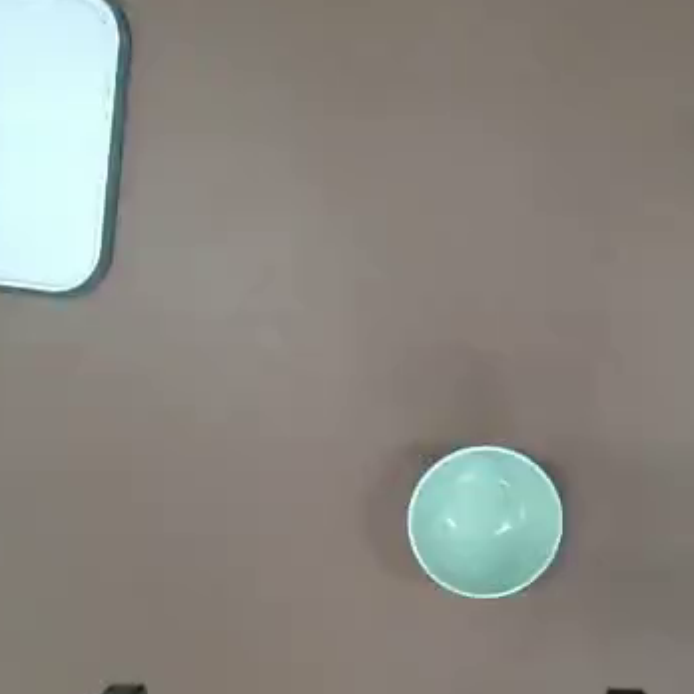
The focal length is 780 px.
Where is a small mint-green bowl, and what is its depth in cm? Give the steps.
Pixel: (483, 521)
Edges: (407, 521), (563, 521)
Size in the image = 563 - 407 = 156 px
Real size ~ 12.4 cm
Distance = focal length * real size / size in the image = 780 * 12.4 / 156 = 62.0 cm
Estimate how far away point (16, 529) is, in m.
0.66
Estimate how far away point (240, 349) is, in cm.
64.0
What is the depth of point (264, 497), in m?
0.65
